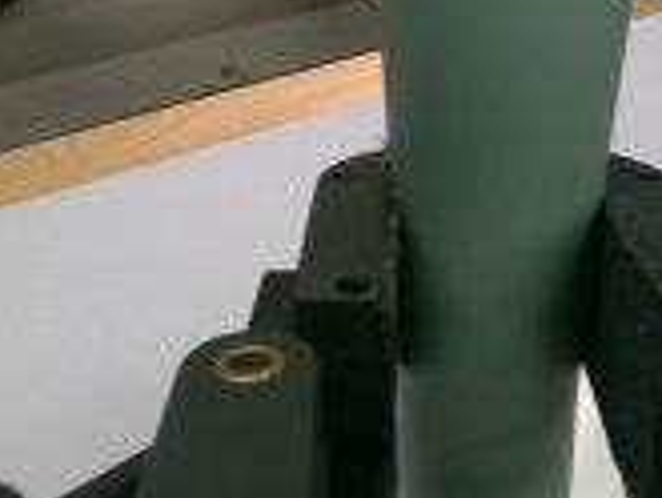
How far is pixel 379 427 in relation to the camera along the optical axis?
80mm

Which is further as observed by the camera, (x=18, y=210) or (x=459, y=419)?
(x=18, y=210)

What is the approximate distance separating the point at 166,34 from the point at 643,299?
5.859ft

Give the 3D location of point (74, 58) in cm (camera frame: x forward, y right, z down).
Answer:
(170.8, -49.6, -37.2)

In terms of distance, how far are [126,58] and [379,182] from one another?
66.99 inches

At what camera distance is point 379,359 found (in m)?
0.08

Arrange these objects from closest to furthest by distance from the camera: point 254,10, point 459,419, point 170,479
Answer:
point 170,479, point 459,419, point 254,10

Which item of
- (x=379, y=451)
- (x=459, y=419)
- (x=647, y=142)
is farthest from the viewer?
(x=647, y=142)

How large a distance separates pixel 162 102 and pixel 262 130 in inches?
43.28

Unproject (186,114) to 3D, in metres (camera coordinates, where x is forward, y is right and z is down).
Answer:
(0.555, -0.090, -0.086)

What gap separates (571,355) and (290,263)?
13.24 inches

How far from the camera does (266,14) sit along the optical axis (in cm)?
184.7

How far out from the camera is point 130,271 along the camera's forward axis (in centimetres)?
43.2

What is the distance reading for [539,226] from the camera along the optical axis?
0.293 ft

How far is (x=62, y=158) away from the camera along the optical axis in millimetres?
519

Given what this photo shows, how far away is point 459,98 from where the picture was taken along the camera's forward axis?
0.274 ft

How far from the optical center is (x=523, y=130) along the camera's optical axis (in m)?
0.08

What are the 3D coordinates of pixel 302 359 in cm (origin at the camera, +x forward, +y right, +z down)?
(7.3, -0.2, 0.9)

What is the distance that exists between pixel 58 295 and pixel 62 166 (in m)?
0.12

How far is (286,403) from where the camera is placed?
68mm

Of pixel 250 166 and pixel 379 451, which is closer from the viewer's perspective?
pixel 379 451

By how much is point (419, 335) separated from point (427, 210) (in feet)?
0.06

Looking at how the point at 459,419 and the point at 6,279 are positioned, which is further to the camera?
the point at 6,279
